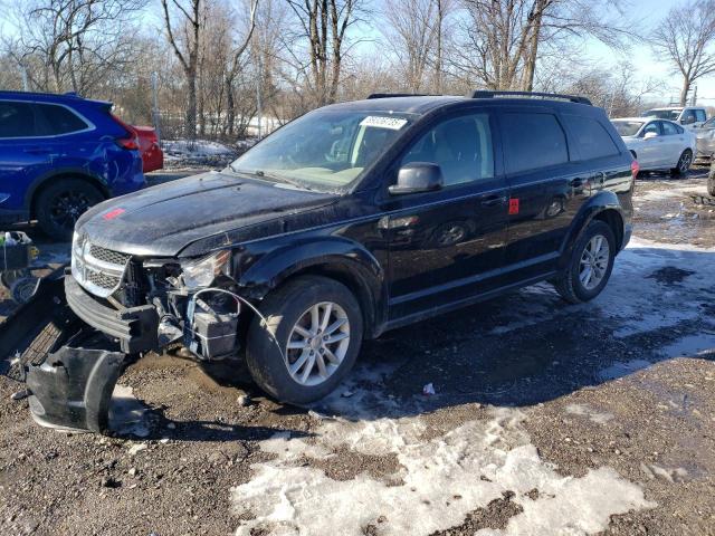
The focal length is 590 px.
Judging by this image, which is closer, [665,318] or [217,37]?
[665,318]

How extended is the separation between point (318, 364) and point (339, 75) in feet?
72.9

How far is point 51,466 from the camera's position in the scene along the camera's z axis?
305 cm

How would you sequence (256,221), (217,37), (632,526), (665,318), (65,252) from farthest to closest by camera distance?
(217,37) → (65,252) → (665,318) → (256,221) → (632,526)

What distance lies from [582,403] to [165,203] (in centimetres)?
296

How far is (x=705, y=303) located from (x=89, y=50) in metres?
19.9

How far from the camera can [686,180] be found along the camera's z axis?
625 inches

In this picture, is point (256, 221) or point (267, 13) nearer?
point (256, 221)

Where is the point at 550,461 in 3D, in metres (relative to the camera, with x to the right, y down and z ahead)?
(1.03, 1.04, 3.18)

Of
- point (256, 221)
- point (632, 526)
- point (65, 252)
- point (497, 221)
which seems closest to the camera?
point (632, 526)

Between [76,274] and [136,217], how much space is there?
2.08ft

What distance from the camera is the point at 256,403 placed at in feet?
12.1

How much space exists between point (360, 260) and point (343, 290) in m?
0.22

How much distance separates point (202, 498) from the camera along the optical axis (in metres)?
2.82

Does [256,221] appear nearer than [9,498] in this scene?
No

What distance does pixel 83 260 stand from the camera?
371 centimetres

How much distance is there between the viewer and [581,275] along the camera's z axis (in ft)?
18.6

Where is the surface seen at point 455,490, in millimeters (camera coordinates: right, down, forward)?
(480, 1095, 2918)

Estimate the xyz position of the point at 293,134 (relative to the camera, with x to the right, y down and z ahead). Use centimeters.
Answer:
(-52, -108, 481)

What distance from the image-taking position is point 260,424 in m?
3.46

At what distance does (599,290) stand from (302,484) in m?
4.08

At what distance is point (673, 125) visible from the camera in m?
16.0

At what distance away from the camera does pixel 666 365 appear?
444 centimetres
